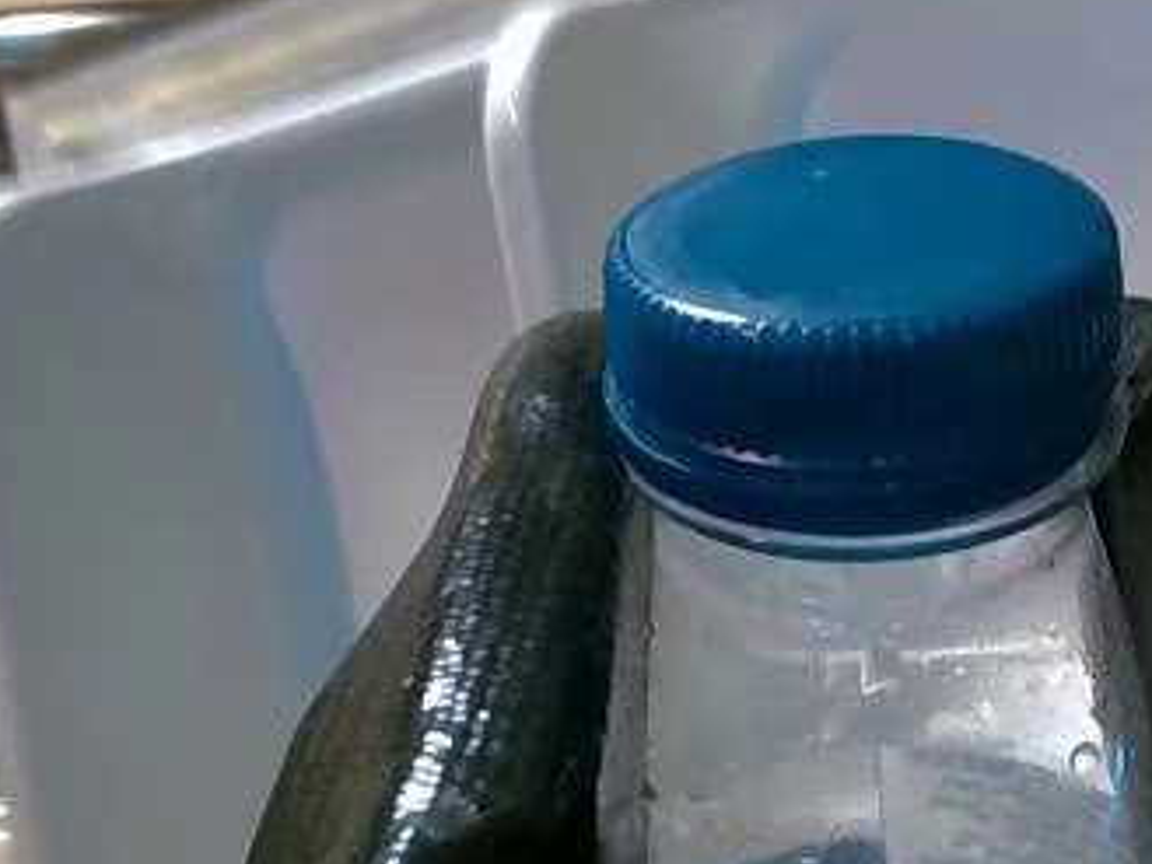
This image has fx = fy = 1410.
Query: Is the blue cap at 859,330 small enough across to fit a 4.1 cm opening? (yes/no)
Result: yes
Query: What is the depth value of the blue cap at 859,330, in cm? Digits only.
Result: 6.6
